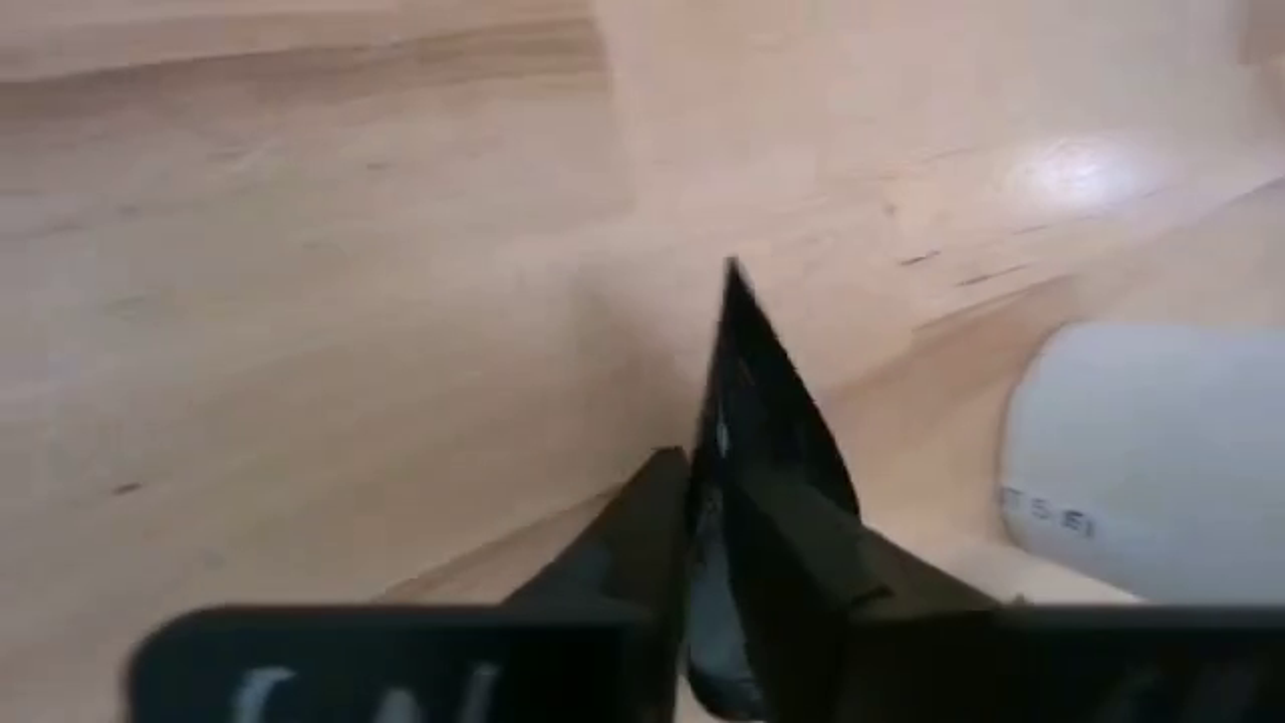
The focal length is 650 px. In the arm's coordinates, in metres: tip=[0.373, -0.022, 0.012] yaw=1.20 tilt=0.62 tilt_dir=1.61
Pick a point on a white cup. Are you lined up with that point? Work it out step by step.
White cup: pixel (1145, 462)
Spot straight below the gripper: (648, 458)
Offset right in the image ≈ 0.111 m
Offset up in the image ≈ -0.009 m
Image right, in the arm's axes = (cos(yaw), sin(yaw)) = (cos(1.20), sin(1.20)) = (0.362, 0.932)
Image up, in the arm's axes = (-sin(yaw), cos(yaw)) = (-0.932, 0.362)
Move = offset right · image right + offset up · image up = 0.111 · (0.362, 0.932) + (-0.009) · (-0.932, 0.362) = (0.049, 0.100) m
Target = tip + move = (0.373, -0.022) + (0.049, 0.100) = (0.422, 0.078) m
Distance to move = √(0.049² + 0.100²) = 0.111 m
Lined up (within 0.02 m)? 0.111 ≥ 0.02, so no
